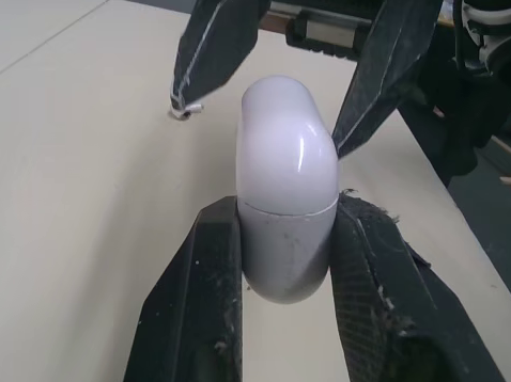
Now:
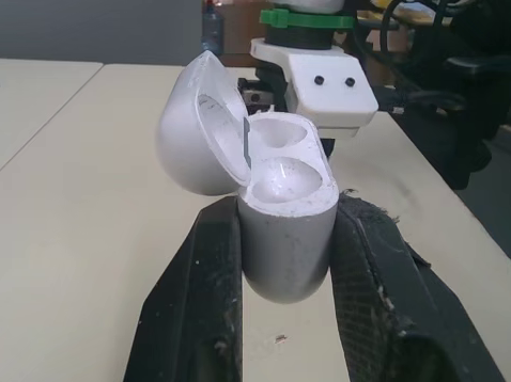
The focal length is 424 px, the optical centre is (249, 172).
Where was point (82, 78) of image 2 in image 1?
[85, 8]
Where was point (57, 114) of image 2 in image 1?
[54, 40]
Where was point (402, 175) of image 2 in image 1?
[403, 165]
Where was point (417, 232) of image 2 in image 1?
[411, 223]
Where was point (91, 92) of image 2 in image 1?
[93, 24]
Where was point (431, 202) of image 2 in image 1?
[429, 196]
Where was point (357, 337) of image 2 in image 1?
on the gripper
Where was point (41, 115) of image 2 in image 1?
[37, 38]
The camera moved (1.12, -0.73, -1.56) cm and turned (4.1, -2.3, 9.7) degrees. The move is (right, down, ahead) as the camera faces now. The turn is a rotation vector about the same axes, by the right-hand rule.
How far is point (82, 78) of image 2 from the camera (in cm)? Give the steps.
Same point in image 1: (85, 8)
Lens distortion: small
Corrected for the turn = (85, 8) rotated by (-4.1, 2.3, -9.7) degrees = (86, 71)
Disparity in y = 71 − 78 = -7 px, too small to triangulate
Depth ≈ 59.5 cm
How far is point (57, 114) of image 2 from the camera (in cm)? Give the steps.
Same point in image 1: (54, 40)
Lens distortion: small
Corrected for the turn = (54, 40) rotated by (-4.1, 2.3, -9.7) degrees = (61, 106)
Disparity in y = 106 − 114 = -8 px, too small to triangulate
Depth ≈ 47.0 cm
